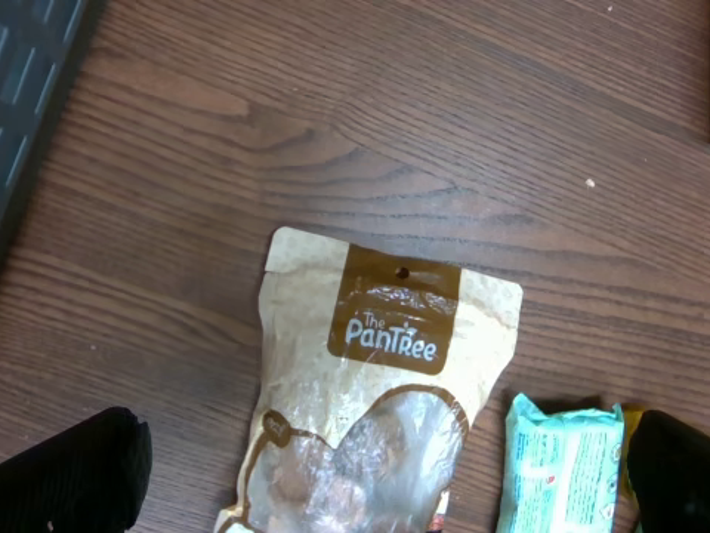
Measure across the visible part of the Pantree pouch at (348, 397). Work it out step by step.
Real span ≈ 12.7 cm
Edges: (263, 382), (472, 421)
Span in the image = √((472 − 263)² + (421 − 382)²) = 213 px
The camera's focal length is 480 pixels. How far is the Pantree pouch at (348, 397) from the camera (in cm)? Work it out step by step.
Depth = focal length × real span / span in the image = 480 × 12.7 / 213 = 28.6 cm
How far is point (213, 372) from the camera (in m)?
0.288
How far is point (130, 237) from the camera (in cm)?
27.7
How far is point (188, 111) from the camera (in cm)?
27.6
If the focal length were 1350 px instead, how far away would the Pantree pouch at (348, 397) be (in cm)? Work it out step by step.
Depth = focal length × real span / span in the image = 1350 × 12.7 / 213 = 80.5 cm
